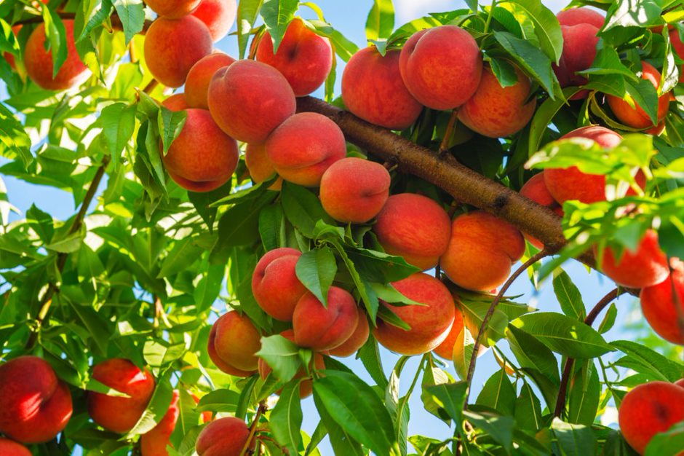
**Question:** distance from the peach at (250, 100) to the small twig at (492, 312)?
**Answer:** About 0.287 metres

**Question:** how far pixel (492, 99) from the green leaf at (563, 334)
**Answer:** About 0.211 metres

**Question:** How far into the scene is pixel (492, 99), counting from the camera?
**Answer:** About 1.034 metres

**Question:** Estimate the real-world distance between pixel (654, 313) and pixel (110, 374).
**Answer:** About 0.684 metres

